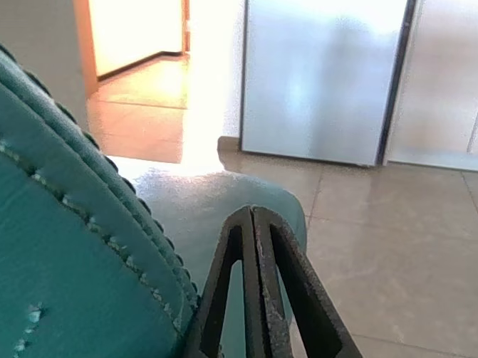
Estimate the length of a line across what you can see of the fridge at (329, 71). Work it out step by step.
Actual size ~ 65.1 cm
Edges: (243, 68), (398, 75)
Apparent size = sqrt((398 - 243)**2 + (75 - 68)**2) = 155 px
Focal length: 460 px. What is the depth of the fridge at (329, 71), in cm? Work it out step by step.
Distance from the camera = focal length * actual size / apparent size = 460 * 65.1 / 155 = 193.2 cm
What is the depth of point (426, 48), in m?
1.833
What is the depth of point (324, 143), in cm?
207.2
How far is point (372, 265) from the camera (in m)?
1.443
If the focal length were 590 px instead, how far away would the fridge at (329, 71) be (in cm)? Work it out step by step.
Distance from the camera = focal length * actual size / apparent size = 590 * 65.1 / 155 = 247.8 cm
